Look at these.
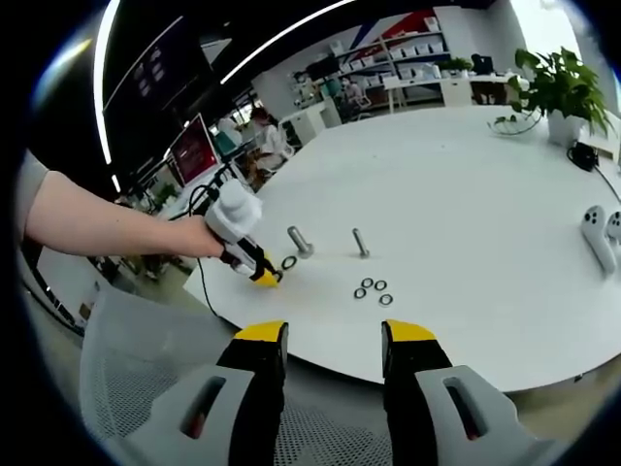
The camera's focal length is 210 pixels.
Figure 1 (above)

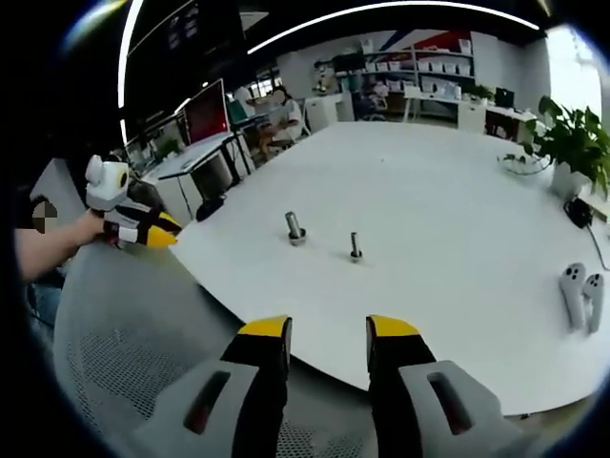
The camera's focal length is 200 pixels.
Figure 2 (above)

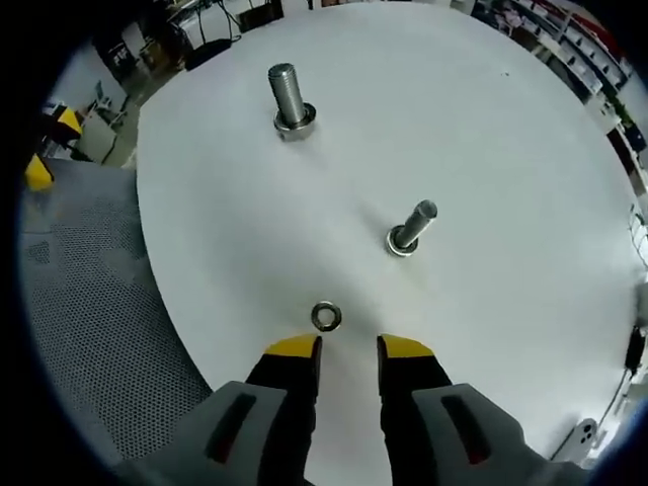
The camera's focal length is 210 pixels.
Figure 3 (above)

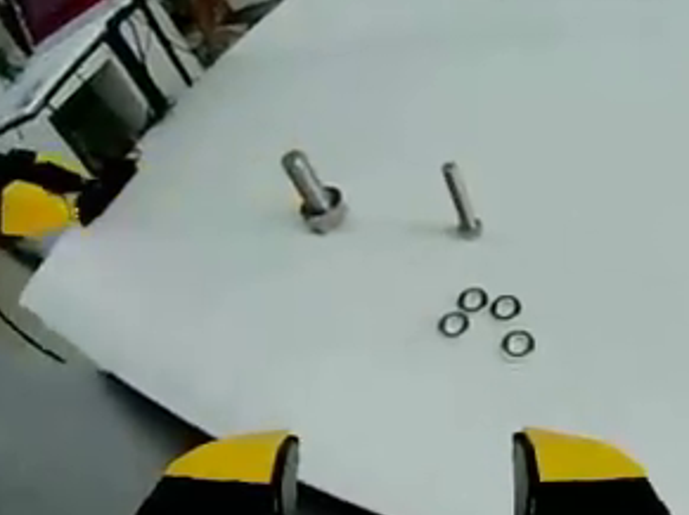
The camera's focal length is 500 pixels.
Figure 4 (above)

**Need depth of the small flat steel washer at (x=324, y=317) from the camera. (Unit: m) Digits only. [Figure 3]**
0.13

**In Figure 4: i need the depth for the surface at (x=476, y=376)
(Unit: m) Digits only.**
0.27

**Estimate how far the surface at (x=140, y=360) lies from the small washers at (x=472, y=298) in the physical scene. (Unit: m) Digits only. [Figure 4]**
0.27

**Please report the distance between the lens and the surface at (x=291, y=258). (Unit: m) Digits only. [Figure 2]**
0.38

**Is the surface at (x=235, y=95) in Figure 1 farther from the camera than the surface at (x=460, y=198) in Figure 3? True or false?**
True

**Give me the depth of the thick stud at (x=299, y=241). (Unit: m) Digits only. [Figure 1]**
0.38

